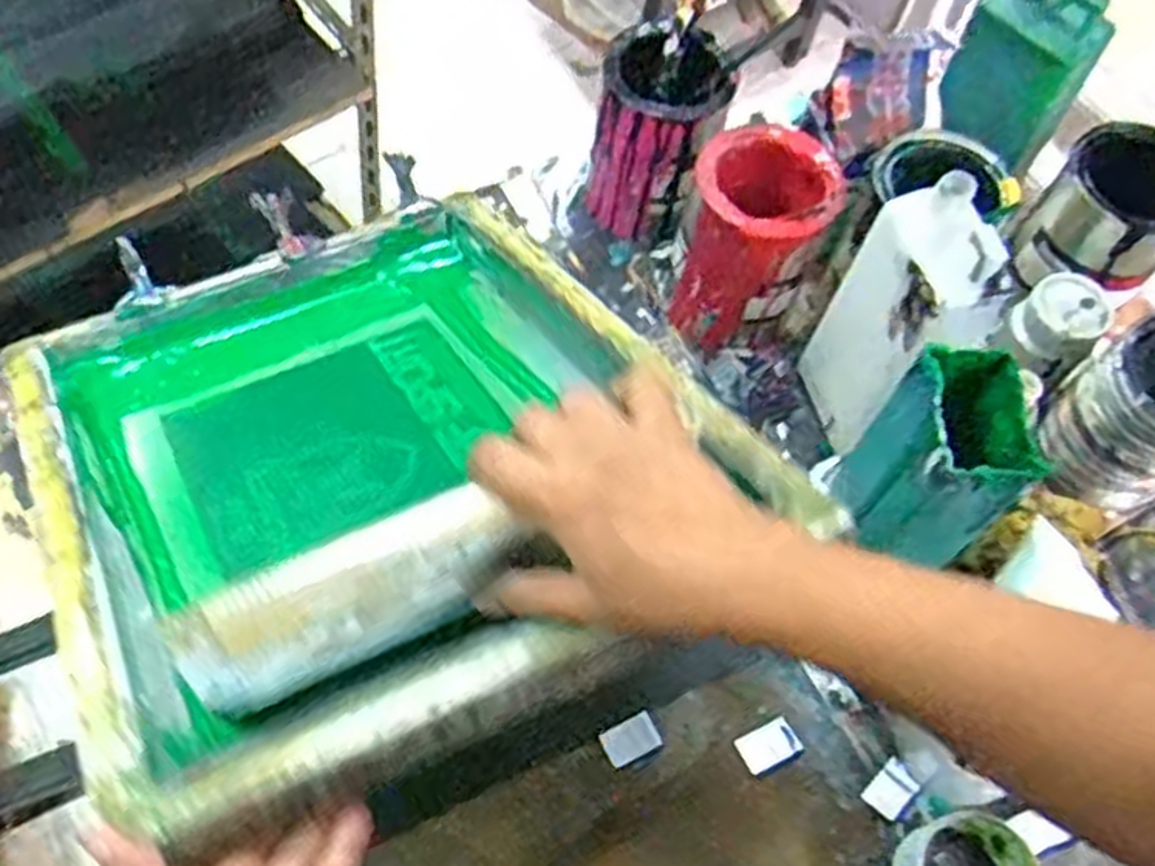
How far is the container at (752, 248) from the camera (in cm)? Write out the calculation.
Endpoints: (805, 133), (670, 324)
Real span ≈ 18.7 cm
Span in pixels = √((805 - 670)² + (324 - 133)²) = 234 px
Focal length ≈ 1010 px
Depth = focal length × real span / span in pixels = 1010 × 18.7 / 234 = 80.7 cm
